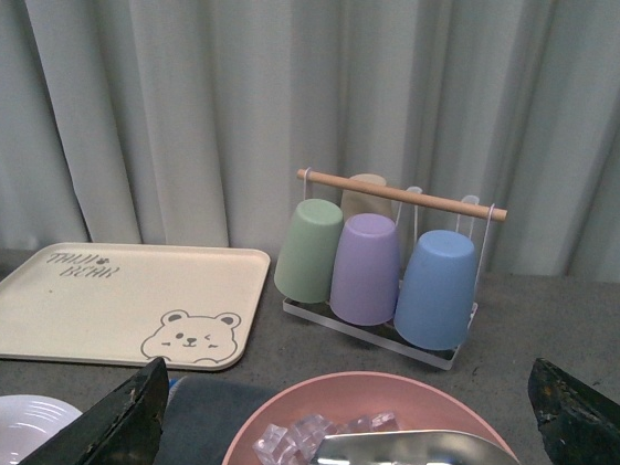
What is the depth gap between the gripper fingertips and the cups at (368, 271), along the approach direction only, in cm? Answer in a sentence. The forward offset of the cups at (368, 271) from the gripper's fingertips along the gripper's axis is 31.9 centimetres.
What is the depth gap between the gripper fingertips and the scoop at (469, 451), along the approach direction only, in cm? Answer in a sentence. The forward offset of the scoop at (469, 451) from the gripper's fingertips along the gripper's axis is 11.4 centimetres.
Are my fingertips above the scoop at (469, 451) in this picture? Yes.
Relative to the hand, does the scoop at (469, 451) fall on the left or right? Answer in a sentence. Relative to the end effector, the scoop at (469, 451) falls on the right.
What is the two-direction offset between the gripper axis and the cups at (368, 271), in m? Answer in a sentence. The sideways and vertical offset from the gripper's axis to the cups at (368, 271) is 0.058 metres to the right and 0.160 metres down.
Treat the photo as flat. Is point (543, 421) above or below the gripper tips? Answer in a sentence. In the photo, point (543, 421) is below the gripper tips.
